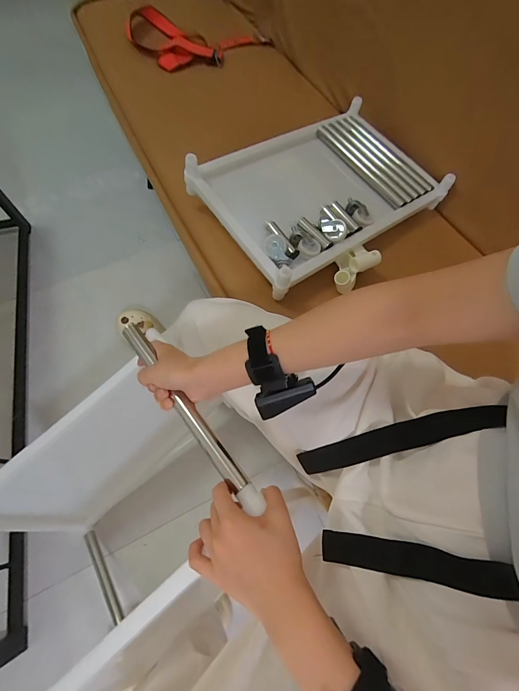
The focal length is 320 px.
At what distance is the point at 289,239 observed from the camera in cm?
56.4

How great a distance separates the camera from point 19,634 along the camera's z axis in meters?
0.624

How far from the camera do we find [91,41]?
83.6cm

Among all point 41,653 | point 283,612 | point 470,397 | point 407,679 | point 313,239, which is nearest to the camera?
point 283,612

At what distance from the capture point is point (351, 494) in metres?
0.371

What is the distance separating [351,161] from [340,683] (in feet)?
2.533

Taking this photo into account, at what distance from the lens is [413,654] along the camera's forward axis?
0.956 feet

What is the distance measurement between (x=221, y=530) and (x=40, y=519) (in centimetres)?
55.2

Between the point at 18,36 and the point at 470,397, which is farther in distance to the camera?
the point at 18,36

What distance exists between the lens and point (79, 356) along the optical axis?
0.902 metres

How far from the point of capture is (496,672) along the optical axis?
242 mm

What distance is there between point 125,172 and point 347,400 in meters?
1.256

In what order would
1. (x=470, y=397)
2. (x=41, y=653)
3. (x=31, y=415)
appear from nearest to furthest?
(x=470, y=397) → (x=41, y=653) → (x=31, y=415)

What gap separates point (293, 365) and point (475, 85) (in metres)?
0.620

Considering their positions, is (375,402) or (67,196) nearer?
(375,402)

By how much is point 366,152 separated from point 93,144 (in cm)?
98.0

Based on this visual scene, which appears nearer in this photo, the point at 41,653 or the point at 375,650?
the point at 375,650

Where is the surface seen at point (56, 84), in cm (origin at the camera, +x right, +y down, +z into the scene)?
(-61.5, -79.5, 97.2)

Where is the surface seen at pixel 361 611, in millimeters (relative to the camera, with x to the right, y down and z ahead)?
(106, 276, 323)

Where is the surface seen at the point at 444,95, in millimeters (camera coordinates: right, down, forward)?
(328, -443, 562)

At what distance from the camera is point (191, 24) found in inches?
37.44

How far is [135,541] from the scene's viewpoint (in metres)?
0.721

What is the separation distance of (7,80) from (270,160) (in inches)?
37.11
